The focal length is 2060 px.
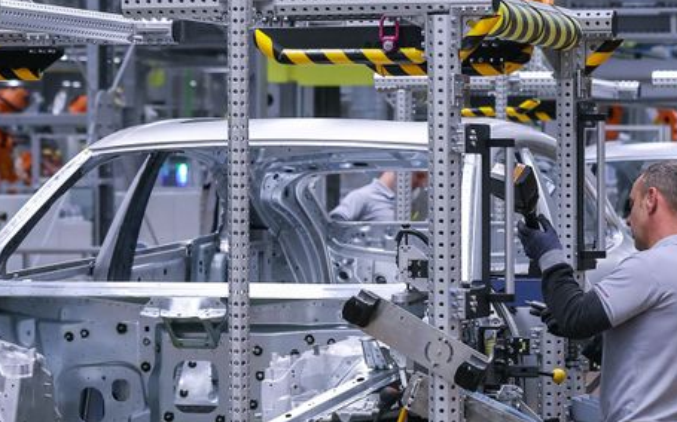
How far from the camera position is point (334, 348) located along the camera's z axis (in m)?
6.83

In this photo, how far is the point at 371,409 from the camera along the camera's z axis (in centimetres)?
647

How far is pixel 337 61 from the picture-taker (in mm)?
6238

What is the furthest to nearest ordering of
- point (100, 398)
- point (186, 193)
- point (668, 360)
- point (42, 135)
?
point (42, 135) > point (186, 193) > point (100, 398) > point (668, 360)

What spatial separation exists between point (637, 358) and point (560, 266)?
368mm

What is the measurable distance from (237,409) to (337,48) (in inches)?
44.3

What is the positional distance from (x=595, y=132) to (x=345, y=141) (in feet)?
3.35

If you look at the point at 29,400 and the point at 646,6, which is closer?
the point at 29,400

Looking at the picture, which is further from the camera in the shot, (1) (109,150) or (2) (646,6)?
(2) (646,6)

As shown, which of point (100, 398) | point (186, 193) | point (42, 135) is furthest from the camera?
point (42, 135)

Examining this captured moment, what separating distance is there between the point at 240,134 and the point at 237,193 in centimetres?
18

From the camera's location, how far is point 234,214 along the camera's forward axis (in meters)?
6.00

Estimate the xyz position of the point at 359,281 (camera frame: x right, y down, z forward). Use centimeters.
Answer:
(8, 27, 777)

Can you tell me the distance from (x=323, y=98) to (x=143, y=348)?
13893mm

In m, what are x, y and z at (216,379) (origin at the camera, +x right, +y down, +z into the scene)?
(-0.42, 0.58, 7.00)

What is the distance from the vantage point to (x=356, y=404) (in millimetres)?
6498

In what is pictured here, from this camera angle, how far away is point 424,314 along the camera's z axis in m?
6.93

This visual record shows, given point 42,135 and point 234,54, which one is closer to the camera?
point 234,54

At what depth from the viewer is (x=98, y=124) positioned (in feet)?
48.0

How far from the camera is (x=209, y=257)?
8.19 meters

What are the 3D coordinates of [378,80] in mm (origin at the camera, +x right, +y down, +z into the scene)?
(201, -651, 10337)

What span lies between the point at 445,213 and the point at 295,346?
129cm

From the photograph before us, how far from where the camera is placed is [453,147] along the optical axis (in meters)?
5.90
